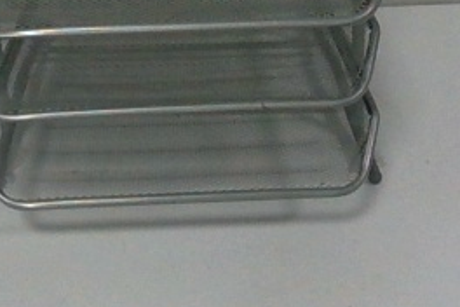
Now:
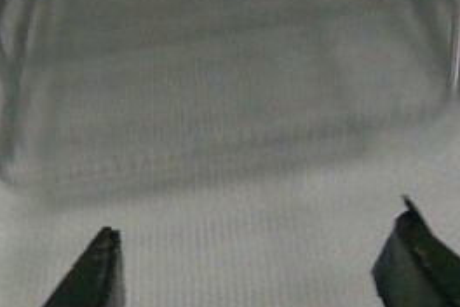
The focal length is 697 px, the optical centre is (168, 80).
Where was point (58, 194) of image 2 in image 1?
[40, 218]
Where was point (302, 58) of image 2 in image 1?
[252, 136]
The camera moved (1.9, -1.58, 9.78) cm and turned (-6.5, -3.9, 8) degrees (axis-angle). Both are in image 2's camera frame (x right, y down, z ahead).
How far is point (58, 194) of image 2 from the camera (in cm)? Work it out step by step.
Match in image 1: (40, 218)
Lens distortion: small
Without the rotation = (40, 218) rotated by (6.5, 3.9, -8) degrees = (105, 149)
Shift in x = 105 - 58 = 47 px
Pixels from centre = 105 - 168 = -63 px
Depth = (focal length * move right - pixels from centre * move ahead) / shift = (697 * 1.9 - (-63) * 9.78) / 47 = (1324.3 - (-616.14)) / 47 = 1940.44 / 47 = 41.3 cm
